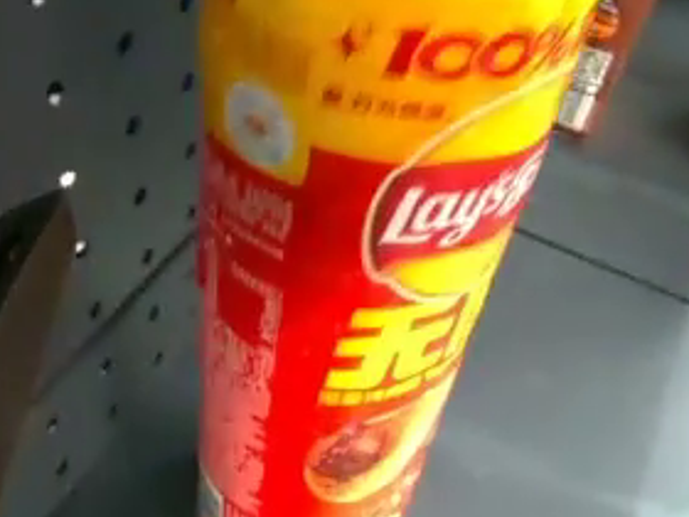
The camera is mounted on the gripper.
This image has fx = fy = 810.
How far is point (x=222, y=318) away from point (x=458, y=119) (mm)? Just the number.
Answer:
69
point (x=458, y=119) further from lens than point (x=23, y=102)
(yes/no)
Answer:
no
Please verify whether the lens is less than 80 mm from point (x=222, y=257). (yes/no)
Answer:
no
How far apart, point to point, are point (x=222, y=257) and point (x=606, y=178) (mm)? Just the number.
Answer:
288
